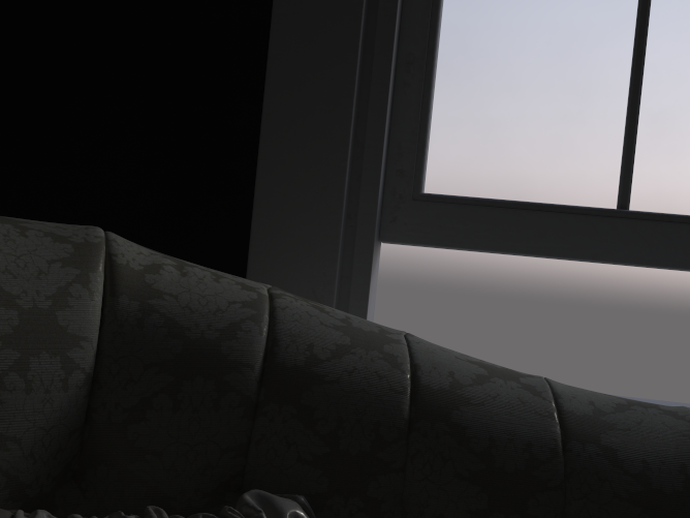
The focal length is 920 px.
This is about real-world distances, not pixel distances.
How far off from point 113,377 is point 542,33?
44.0 inches

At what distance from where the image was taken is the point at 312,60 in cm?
178

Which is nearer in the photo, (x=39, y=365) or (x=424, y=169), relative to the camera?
(x=39, y=365)

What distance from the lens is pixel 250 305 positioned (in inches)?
50.3

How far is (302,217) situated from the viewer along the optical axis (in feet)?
5.80

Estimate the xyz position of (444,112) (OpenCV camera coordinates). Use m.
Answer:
(0.20, -0.29, 1.84)

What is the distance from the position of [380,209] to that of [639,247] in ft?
1.65

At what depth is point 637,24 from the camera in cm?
178

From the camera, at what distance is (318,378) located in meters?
1.21

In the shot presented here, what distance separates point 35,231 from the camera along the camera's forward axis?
4.01 ft

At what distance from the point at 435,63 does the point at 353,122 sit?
0.70ft

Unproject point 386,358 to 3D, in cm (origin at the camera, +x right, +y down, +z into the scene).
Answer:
(6, 14, 127)

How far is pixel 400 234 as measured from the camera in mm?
1818

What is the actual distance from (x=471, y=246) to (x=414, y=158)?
21 cm

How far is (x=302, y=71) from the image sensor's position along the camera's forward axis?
1781 mm

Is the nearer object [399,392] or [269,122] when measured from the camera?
[399,392]

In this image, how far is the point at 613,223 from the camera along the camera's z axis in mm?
1750

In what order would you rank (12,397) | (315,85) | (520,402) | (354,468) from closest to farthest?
(12,397), (354,468), (520,402), (315,85)

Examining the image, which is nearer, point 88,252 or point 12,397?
point 12,397

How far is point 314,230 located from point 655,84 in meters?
0.72

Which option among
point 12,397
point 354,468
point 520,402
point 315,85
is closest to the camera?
point 12,397

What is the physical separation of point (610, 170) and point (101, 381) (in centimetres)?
109

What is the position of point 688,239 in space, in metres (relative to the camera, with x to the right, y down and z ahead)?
(0.65, -0.04, 1.73)
